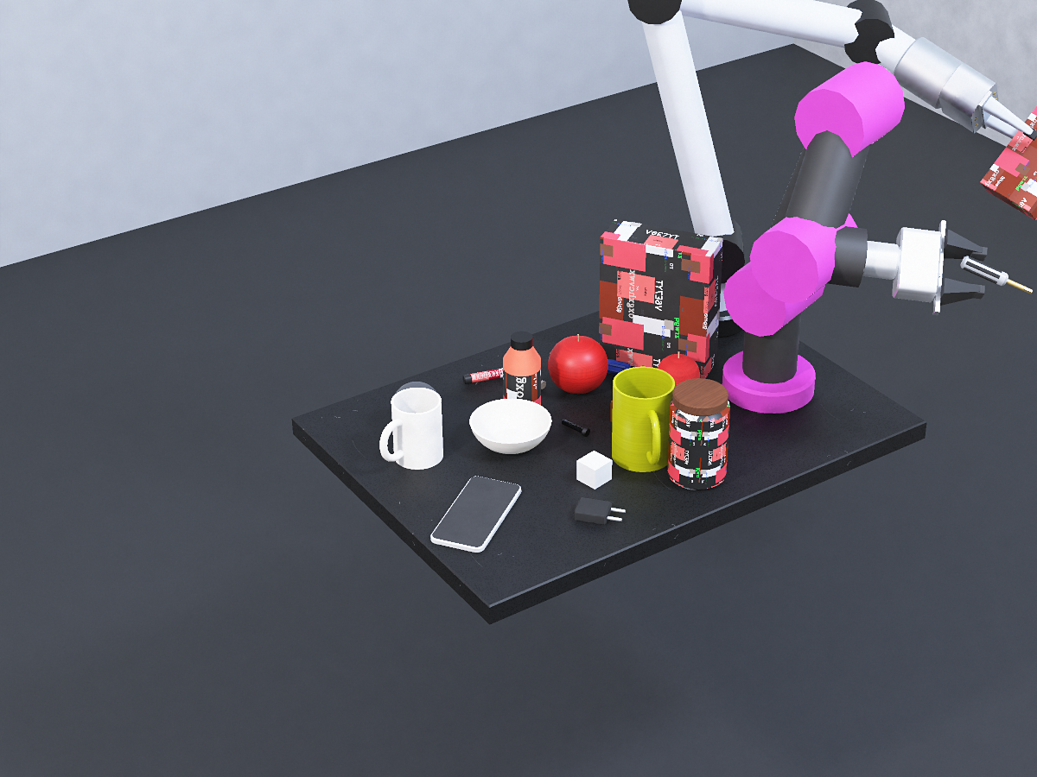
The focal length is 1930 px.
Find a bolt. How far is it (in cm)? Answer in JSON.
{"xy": [576, 427], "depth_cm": 260.1}
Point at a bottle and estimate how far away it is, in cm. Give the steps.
Pixel: (522, 369)
Edge pixels: (521, 331), (521, 399)
Size in the image = 399 − 331 = 68 px
True size ≈ 9.3 cm
Depth = focal length × true size / size in the image = 1930 × 9.3 / 68 = 264.0 cm
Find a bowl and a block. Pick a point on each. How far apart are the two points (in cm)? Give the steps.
Bowl: at (510, 425), depth ≈ 261.1 cm
Block: at (594, 470), depth ≈ 247.7 cm
Offset across the image ≈ 12.2 cm
Depth offset = 261.1 − 247.7 = 13.4 cm
Distance = √(offset across the image² + depth offset²) = √(12.2² + 13.4²) = 18.1 cm
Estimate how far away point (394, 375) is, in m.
4.07
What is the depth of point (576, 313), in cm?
428.1
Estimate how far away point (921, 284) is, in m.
2.36
